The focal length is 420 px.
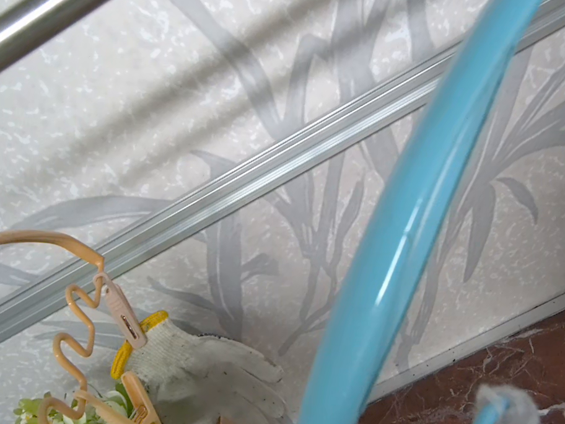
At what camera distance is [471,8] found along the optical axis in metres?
0.404

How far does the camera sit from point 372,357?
0.061 metres

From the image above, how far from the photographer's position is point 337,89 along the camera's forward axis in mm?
425

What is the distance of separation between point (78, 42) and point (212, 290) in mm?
281

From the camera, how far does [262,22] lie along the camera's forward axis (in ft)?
1.278

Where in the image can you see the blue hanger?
(393, 231)

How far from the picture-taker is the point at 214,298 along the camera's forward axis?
0.526m

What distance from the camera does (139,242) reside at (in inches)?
16.82

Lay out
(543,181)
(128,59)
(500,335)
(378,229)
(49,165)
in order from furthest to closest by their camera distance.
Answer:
(500,335)
(543,181)
(49,165)
(128,59)
(378,229)

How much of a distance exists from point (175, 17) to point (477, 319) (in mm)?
539

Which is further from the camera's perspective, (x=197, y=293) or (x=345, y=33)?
(x=197, y=293)

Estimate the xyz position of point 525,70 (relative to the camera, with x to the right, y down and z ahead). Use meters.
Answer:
(0.261, -0.140, 0.438)

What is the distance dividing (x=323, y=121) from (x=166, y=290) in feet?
0.882

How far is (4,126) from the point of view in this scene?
404mm

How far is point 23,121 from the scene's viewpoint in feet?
1.325

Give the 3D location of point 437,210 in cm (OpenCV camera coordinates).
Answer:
(2.3, 0.0, 5.9)

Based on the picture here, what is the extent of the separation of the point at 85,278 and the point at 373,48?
14.38 inches

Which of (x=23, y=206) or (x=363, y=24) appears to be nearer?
(x=363, y=24)
